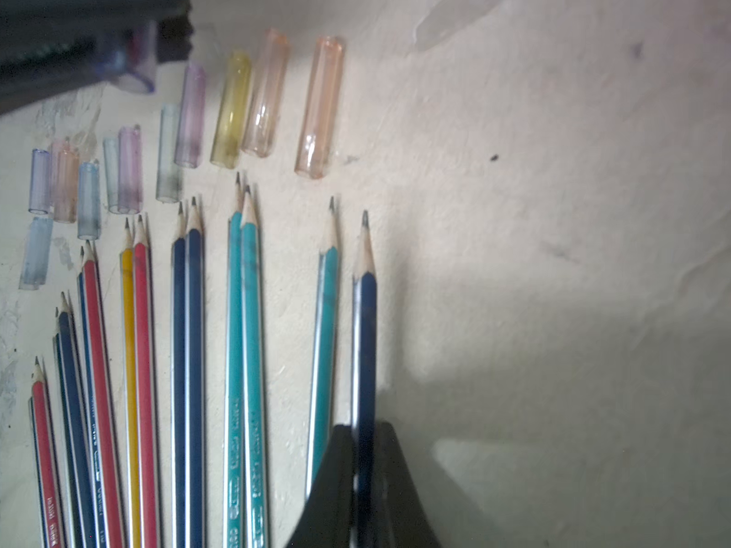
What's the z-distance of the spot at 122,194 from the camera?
18.1 cm.
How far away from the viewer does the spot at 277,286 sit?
12.7 cm.
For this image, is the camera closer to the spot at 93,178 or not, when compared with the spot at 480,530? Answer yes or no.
No.
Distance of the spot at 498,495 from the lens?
8.6 cm.
